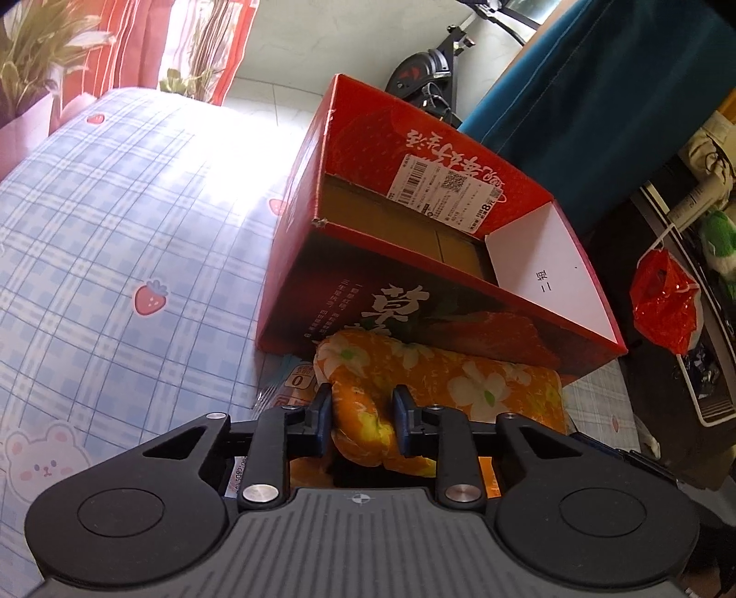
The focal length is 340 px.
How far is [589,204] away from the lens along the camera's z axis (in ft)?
1.54

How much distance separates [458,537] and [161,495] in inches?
2.24

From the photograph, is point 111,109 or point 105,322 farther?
point 111,109

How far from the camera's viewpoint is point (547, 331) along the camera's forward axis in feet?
0.69

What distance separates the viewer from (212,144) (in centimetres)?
33.5

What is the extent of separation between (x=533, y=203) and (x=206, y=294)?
38.8 centimetres

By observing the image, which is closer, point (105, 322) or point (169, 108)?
point (105, 322)

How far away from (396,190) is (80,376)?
0.35 metres

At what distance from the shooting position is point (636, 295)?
0.41 meters

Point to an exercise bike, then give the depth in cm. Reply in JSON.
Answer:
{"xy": [427, 74], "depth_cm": 133.1}

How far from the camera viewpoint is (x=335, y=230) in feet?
0.47

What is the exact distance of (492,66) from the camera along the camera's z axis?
3.997 ft

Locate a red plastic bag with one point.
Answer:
(663, 303)

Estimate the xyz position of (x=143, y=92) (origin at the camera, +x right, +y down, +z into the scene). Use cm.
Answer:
(-31.2, -31.1, 34.1)

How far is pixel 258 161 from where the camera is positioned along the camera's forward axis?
1.159 ft

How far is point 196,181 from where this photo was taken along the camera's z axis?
29.2 centimetres

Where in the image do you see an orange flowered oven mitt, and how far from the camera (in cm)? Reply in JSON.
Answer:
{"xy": [441, 382], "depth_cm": 18.9}

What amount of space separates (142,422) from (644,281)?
2.048 feet

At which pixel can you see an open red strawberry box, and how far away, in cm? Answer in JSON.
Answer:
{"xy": [405, 272], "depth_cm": 16.5}

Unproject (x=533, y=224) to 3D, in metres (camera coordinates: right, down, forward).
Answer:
(0.216, -0.109, 0.387)

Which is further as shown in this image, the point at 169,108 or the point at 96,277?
the point at 169,108
